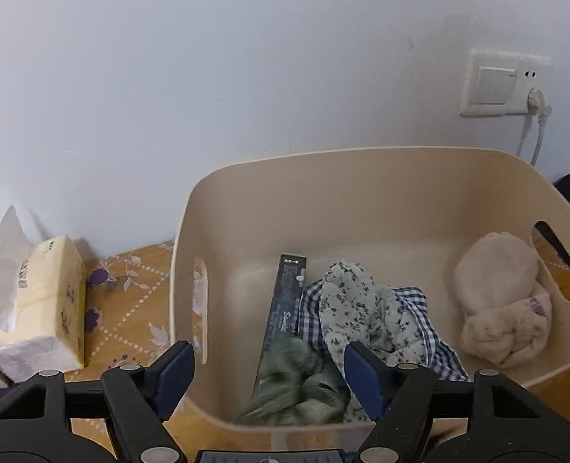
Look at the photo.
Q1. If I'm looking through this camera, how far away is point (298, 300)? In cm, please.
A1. 29.7

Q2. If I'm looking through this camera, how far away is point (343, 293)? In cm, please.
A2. 27.5

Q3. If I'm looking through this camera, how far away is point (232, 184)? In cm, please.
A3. 28.5

